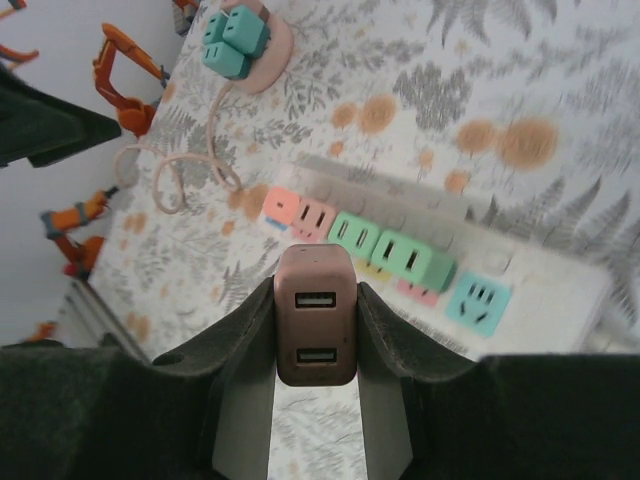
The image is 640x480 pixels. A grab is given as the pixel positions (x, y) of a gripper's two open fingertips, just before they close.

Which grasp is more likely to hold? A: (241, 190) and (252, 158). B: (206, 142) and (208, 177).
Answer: B

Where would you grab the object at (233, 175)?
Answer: [[204, 169], [212, 150]]

